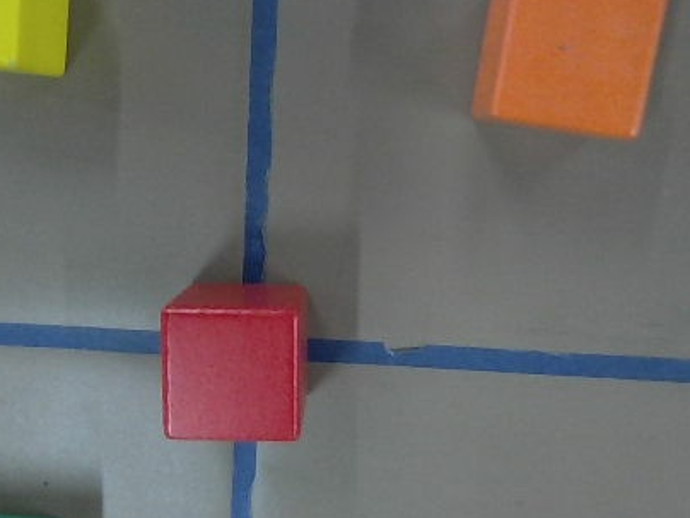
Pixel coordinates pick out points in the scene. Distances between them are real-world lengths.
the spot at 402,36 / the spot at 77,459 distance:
0.22 m.
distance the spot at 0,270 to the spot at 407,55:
0.19 m.
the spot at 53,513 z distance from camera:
0.34 m.
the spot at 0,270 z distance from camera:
0.32 m.
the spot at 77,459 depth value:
0.33 m.
